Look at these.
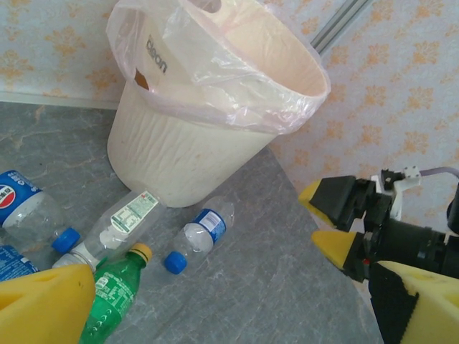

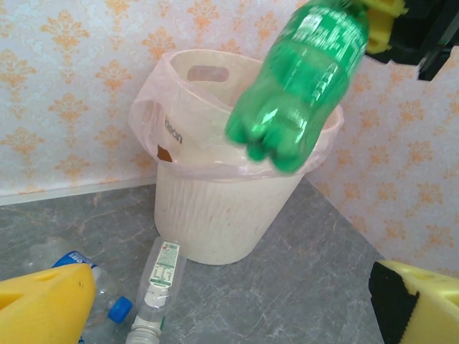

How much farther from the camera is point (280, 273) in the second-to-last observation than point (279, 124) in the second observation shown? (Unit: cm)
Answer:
38.8
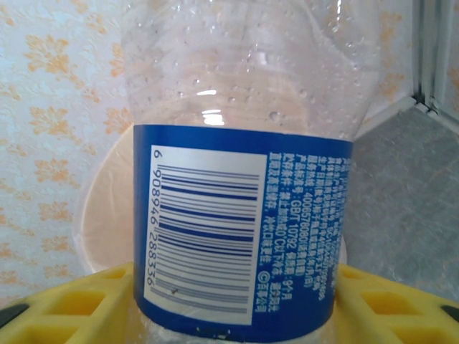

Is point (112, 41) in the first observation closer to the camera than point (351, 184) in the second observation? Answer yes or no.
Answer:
yes
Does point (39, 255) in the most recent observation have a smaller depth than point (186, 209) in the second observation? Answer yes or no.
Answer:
no
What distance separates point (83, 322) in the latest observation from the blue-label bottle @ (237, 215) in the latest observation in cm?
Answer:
3.9
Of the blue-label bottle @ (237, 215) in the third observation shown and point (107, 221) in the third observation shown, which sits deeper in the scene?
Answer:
point (107, 221) in the third observation shown
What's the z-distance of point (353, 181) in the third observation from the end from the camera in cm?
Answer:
30.9
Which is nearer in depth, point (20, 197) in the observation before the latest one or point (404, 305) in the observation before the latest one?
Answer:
point (404, 305) in the observation before the latest one
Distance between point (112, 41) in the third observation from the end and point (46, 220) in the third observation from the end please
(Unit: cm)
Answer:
22.1
